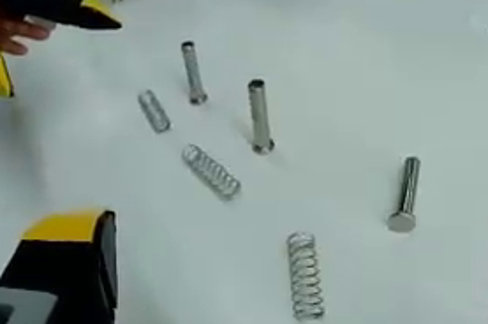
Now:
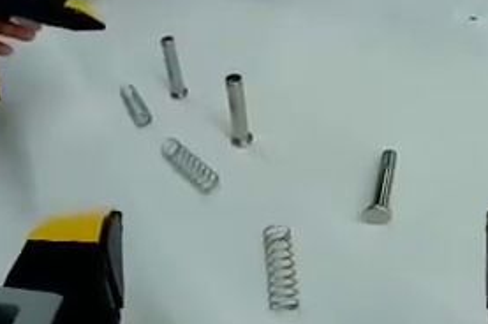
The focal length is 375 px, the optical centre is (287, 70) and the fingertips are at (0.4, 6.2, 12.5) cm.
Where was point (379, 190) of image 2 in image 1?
[403, 197]
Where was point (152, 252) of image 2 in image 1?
[169, 257]
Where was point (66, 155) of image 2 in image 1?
[81, 157]
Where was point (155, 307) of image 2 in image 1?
[157, 310]
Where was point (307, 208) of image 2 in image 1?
[330, 215]
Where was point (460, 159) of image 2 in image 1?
[479, 165]
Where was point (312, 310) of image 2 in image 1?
[335, 318]
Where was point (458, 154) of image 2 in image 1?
[477, 159]
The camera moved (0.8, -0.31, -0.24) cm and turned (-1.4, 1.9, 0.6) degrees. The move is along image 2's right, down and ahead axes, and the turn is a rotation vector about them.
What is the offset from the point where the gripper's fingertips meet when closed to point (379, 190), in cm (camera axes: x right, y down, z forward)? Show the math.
Same point in image 1: (403, 197)
Lens distortion: too large to triangulate
Depth by eye ~ 24.5 cm
Right of the camera ~ 6.4 cm
Down from the camera ~ 8.4 cm
Offset = (right, down, depth) - fingertips = (6.4, 8.4, 24.5) - (0.4, 6.2, 12.5) = (6.0, 2.2, 12.0) cm
Between the fingers? no
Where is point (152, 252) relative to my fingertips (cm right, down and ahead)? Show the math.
Same point in image 1: (169, 257)
Lens distortion: too large to triangulate
Depth by eye ~ 20.7 cm
Right of the camera ~ -8.6 cm
Down from the camera ~ 11.6 cm
Offset = (right, down, depth) - fingertips = (-8.6, 11.6, 20.7) - (0.4, 6.2, 12.5) = (-9.0, 5.4, 8.2) cm
Between the fingers? no
